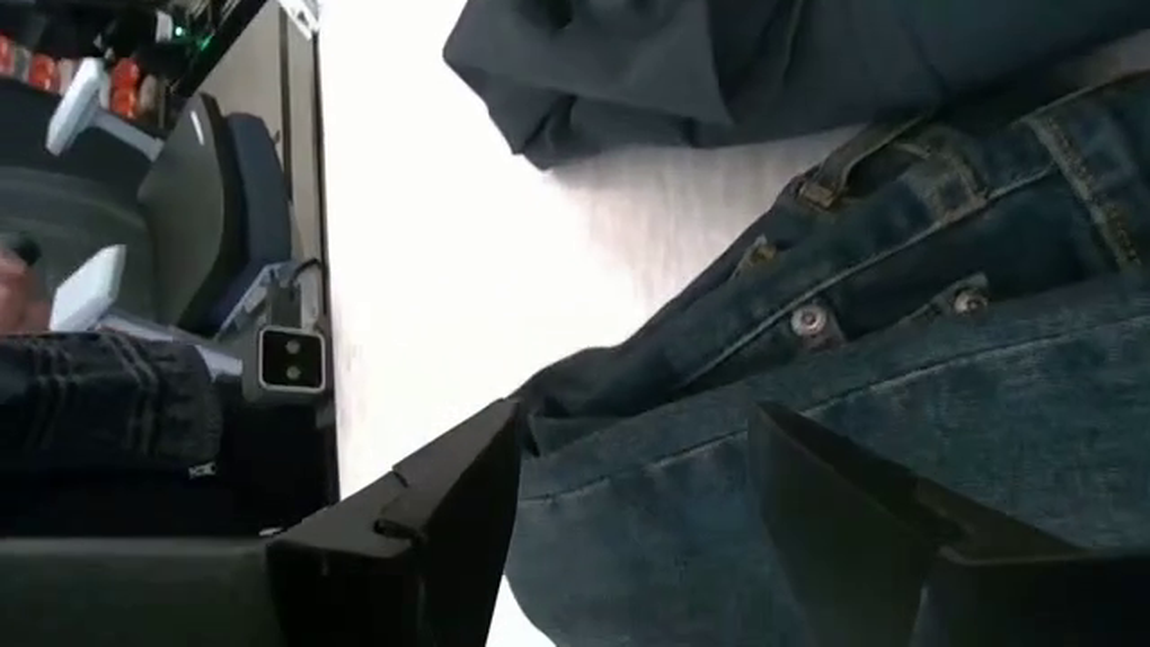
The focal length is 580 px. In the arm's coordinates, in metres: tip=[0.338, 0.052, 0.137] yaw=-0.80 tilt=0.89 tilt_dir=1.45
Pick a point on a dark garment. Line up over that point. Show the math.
Dark garment: pixel (744, 92)
Spot straight below the gripper: (827, 460)
Gap right in the picture ~ 0.000 m
Gap up in the picture ~ 0.125 m
Picture right, in the arm's axes = (cos(yaw), sin(yaw)) = (cos(-0.80), sin(-0.80)) = (0.697, -0.717)
Picture up, in the arm's axes = (-sin(yaw), cos(yaw)) = (0.717, 0.697)
Move = gap right * picture right + gap up * picture up = 0.000 * (0.697, -0.717) + 0.125 * (0.717, 0.697) = (0.090, 0.087) m
Goal = tip + move = (0.338, 0.052) + (0.090, 0.087) = (0.428, 0.139) m
Distance to move = sqrt(0.090**2 + 0.087**2) = 0.125 m
Lined up already (within 0.02 m)? 0.125 >= 0.02, so no
